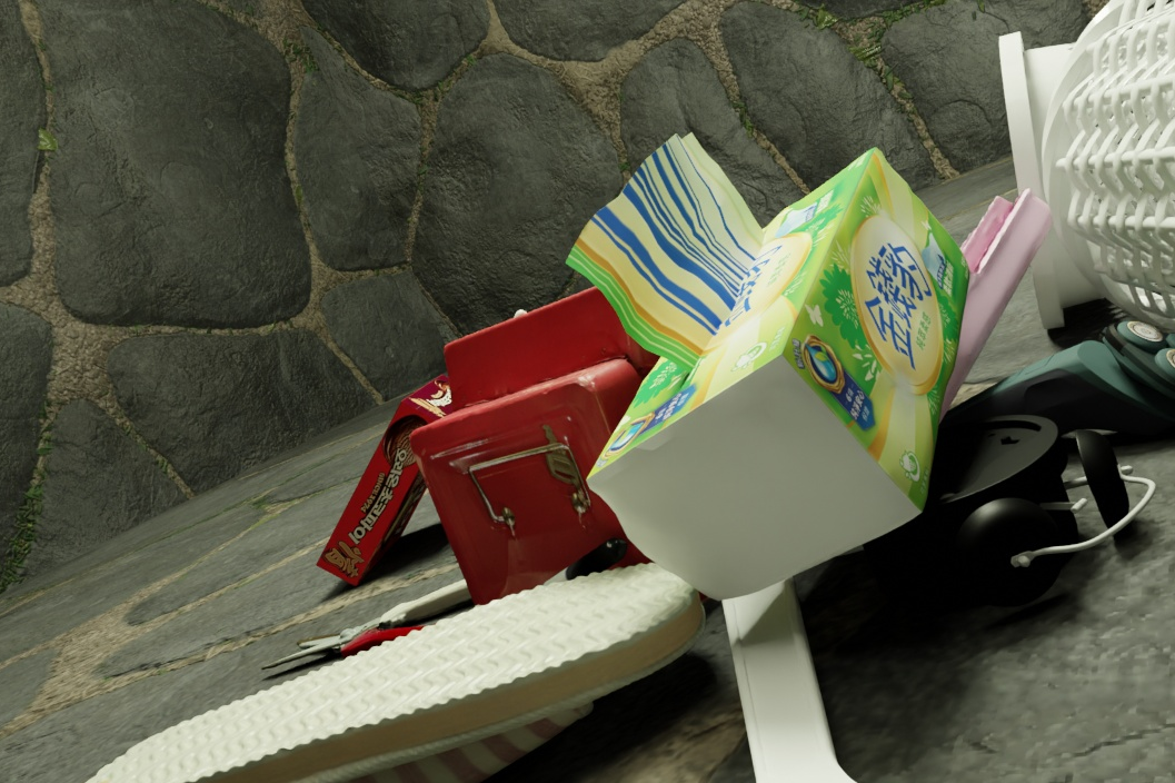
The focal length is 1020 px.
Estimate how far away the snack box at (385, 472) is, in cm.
86.0
